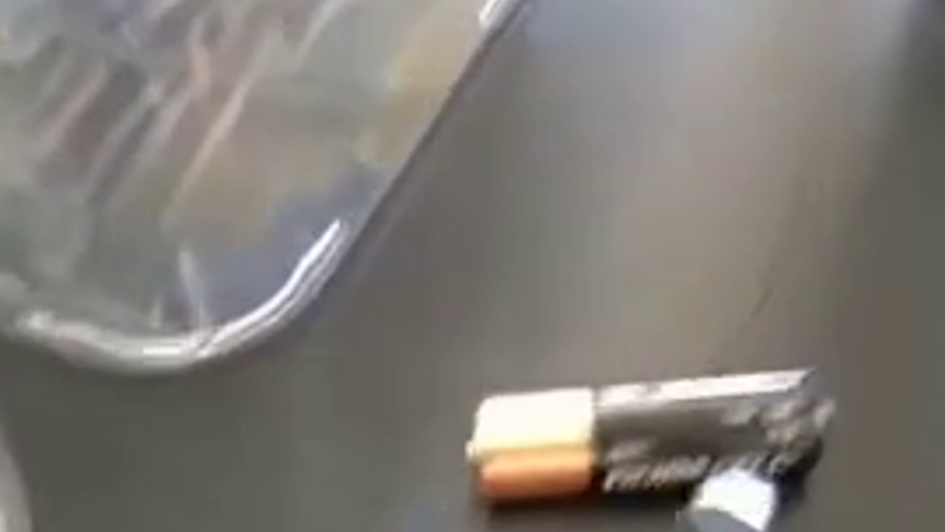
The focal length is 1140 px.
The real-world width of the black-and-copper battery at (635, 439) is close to 15 millimeters.
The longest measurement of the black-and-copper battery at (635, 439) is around 52 millimeters.
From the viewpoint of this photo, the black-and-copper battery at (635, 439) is 163 millimeters away.
